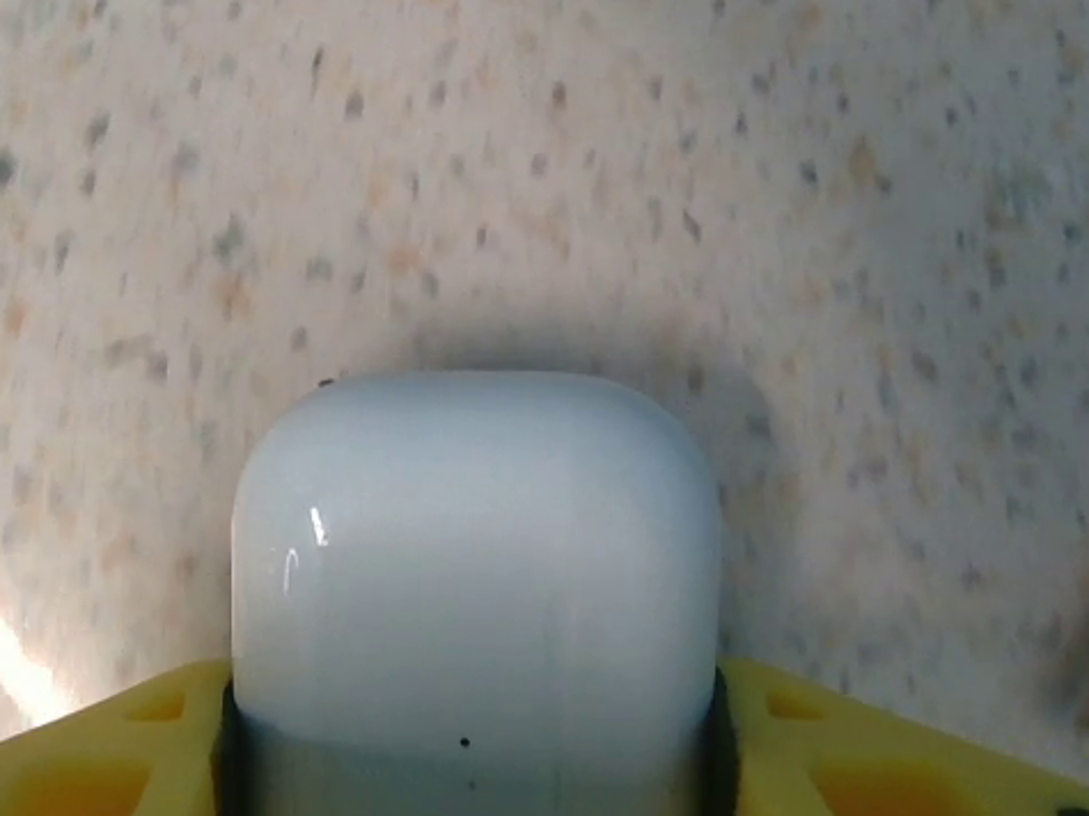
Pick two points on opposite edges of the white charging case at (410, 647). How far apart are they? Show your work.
Physical size ≈ 4.1 cm
Edge pixels: (234, 647), (714, 647)
Size in the image = 714 - 234 = 480 px
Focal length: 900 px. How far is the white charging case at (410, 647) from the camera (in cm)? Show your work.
Depth = focal length · physical size / size in the image = 900 · 4.1 / 480 = 7.7 cm
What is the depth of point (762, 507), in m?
0.102
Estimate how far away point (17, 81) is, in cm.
10.1
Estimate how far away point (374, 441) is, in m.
0.076
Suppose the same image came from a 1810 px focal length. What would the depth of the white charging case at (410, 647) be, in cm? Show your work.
Depth = focal length · physical size / size in the image = 1810 · 4.1 / 480 = 15.5 cm
